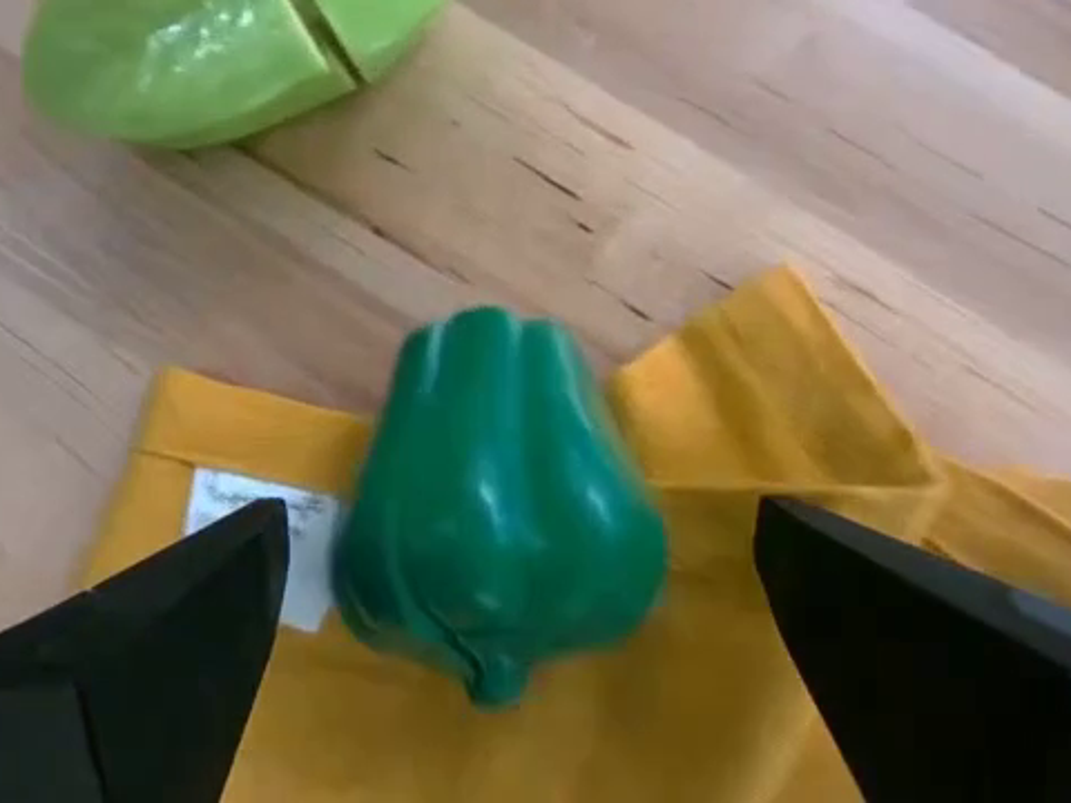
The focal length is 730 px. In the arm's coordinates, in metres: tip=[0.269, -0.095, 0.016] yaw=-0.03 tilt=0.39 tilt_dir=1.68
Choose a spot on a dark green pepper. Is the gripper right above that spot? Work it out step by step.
Dark green pepper: at (498, 507)
Spot straight below the gripper: (531, 525)
Offset right in the image ≈ -0.004 m
Offset up in the image ≈ 0.005 m
Image right, in the arm's axes = (cos(yaw), sin(yaw)) = (cos(-0.03), sin(-0.03)) = (1.000, -0.030)
Image up, in the arm's axes = (-sin(yaw), cos(yaw)) = (0.030, 1.000)
Move = offset right * image right + offset up * image up = -0.004 * (1.000, -0.030) + 0.005 * (0.030, 1.000) = (-0.004, 0.005) m
Goal = tip + move = (0.269, -0.095) + (-0.004, 0.005) = (0.265, -0.090) m
Distance to move = sqrt((-0.004)^2 + 0.005^2) = 0.006 m
Lined up (within 0.02 m)? 0.006 < 0.02, so yes
